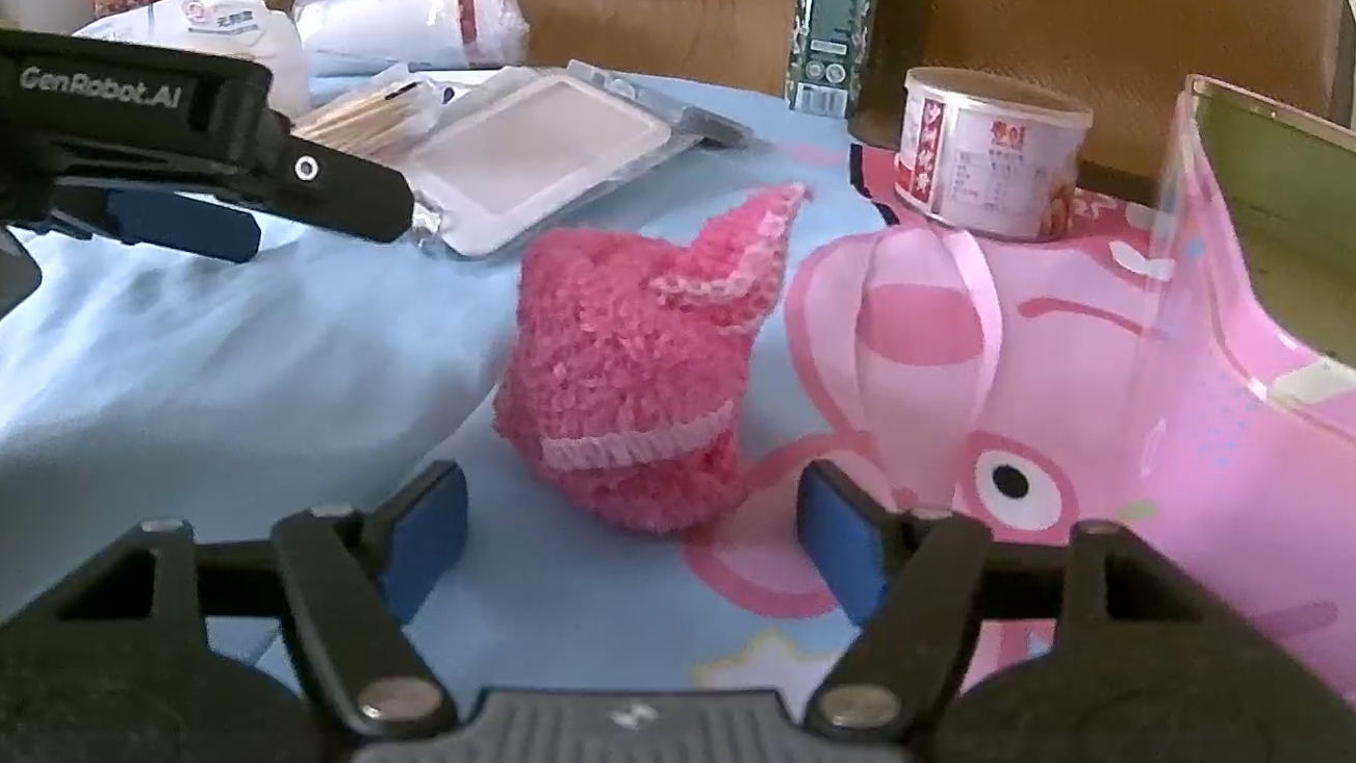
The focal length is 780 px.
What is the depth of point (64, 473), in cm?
15.0
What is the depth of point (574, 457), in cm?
12.9
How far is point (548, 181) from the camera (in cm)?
27.0
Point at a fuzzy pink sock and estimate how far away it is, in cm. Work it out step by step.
Location: (629, 375)
Edge pixels: (516, 317), (750, 365)
Span in pixels = √((750 - 516)² + (365 - 317)²) = 239 px
True span ≈ 4.1 cm
Distance = focal length × true span / span in pixels = 780 × 4.1 / 239 = 13.4 cm
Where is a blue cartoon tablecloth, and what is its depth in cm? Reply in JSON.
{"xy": [231, 375], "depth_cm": 19.0}
